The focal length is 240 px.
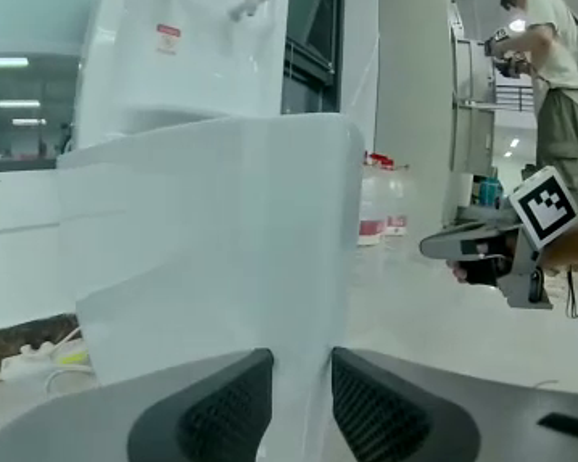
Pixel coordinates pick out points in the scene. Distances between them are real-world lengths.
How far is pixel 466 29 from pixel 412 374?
219.0 cm

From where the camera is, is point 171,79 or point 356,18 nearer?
point 171,79

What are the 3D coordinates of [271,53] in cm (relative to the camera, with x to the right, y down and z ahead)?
(-3.2, -30.5, 36.3)

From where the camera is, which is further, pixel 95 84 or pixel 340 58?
pixel 340 58

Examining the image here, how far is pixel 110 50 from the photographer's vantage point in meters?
0.191

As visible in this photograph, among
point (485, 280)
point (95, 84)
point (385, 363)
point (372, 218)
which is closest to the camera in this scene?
point (385, 363)

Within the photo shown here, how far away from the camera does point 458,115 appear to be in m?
1.182

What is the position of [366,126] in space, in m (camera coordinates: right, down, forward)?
(0.445, -0.608, 1.302)

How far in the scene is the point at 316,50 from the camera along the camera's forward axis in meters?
1.381

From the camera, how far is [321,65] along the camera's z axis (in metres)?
1.277

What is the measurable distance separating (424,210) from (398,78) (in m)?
0.750

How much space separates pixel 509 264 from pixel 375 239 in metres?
0.657

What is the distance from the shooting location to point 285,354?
0.101m

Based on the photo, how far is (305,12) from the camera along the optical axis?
1272 mm

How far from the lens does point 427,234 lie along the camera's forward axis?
117.6 centimetres

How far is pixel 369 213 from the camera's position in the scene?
852mm

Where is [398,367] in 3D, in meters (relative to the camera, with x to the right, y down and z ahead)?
(0.042, 0.053, 0.082)

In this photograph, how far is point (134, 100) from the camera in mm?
242

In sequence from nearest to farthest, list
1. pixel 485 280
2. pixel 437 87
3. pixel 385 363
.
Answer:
pixel 385 363, pixel 485 280, pixel 437 87

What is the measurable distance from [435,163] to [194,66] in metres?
1.205

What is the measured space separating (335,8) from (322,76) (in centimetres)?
54.1

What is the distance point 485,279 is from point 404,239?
0.936 m

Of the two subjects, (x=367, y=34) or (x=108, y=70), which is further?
(x=367, y=34)
